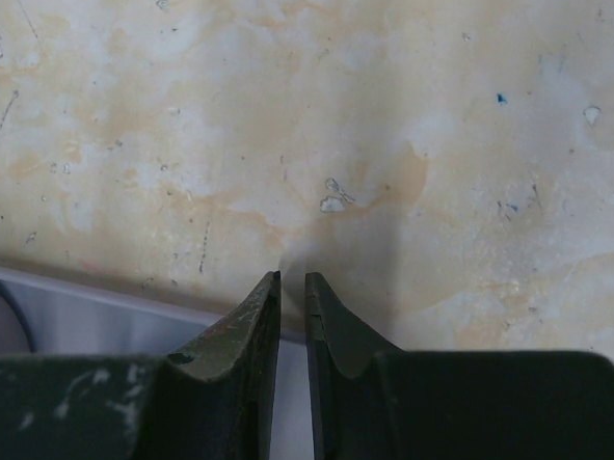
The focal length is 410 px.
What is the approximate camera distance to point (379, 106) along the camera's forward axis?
0.443ft

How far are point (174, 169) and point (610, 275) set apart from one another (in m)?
0.155

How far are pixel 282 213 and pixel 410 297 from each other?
55 millimetres

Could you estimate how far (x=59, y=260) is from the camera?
0.178 meters

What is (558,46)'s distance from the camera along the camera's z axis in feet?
0.393

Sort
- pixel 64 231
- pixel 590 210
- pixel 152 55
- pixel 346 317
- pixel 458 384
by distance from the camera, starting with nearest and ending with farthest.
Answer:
pixel 458 384, pixel 346 317, pixel 590 210, pixel 152 55, pixel 64 231

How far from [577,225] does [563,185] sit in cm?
1.4

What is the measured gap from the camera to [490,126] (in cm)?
12.8

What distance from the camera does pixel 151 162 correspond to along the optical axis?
159 millimetres

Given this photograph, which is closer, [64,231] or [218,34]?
[218,34]

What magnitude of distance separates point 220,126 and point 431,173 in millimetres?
77

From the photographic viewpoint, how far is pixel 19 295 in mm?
184

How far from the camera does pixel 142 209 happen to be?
0.163 m

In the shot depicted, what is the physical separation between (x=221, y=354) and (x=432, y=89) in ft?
0.339

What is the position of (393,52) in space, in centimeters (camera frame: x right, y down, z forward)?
(2.8, -5.7, 13.1)

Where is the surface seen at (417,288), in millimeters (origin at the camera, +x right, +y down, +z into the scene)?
(39, 20, 143)

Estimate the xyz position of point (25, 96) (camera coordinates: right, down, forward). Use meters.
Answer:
(-0.118, -0.056, 0.167)

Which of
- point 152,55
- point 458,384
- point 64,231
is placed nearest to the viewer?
point 458,384

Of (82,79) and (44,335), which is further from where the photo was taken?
(44,335)

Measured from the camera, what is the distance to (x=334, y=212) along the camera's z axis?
0.145 metres

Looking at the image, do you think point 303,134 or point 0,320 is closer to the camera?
point 303,134

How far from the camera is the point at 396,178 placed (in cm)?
13.8

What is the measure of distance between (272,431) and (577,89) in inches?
6.39
